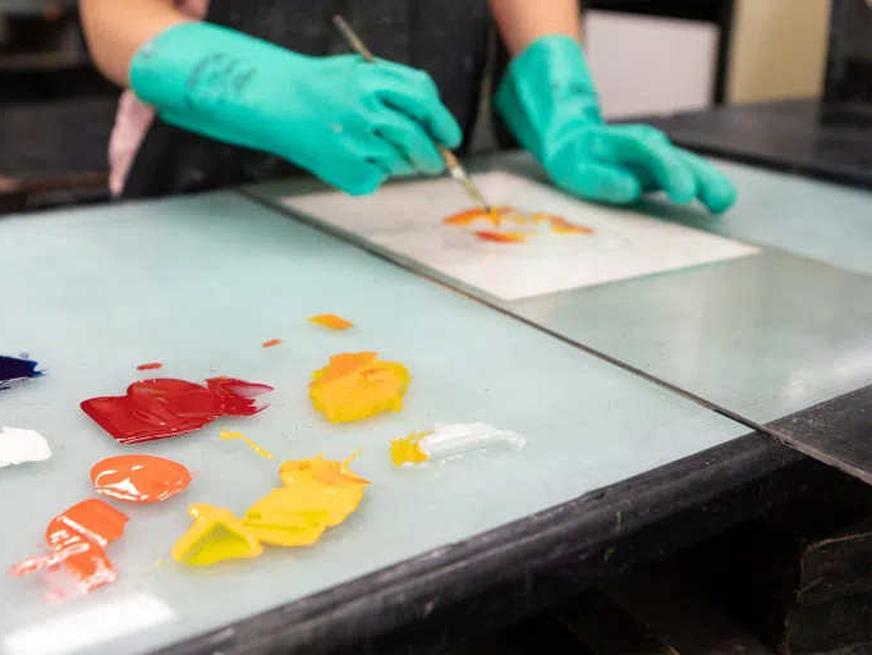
- camera proximity the white paper sheet vs the red ink blob located at (173, 406): the red ink blob
- lens-to-paintbrush distance: 110.8 cm
- farther item, the golden yellow ink blob located at (278, 512) vs the green rubber glove located at (295, 104): the green rubber glove
- the red ink blob located at (173, 406) max extent: 10.9 cm
